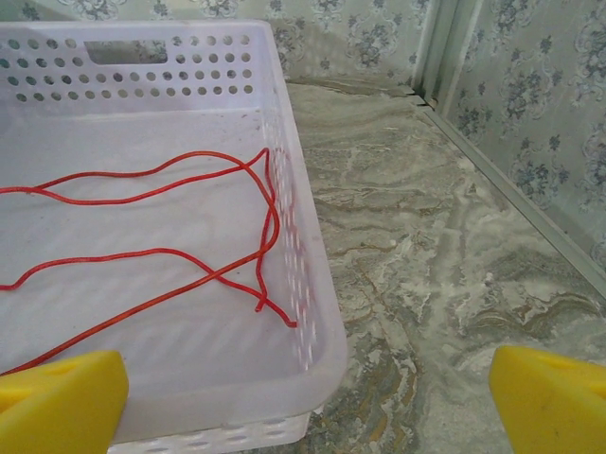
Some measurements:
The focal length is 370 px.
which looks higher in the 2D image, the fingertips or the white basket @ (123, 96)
The white basket @ (123, 96) is higher in the 2D image.
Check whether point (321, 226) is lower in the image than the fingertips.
No.
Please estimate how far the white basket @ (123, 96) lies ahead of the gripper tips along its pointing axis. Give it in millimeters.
The white basket @ (123, 96) is 285 millimeters ahead.
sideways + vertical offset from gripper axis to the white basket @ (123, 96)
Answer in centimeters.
The gripper should go 16.5 centimeters left and 3.7 centimeters up.
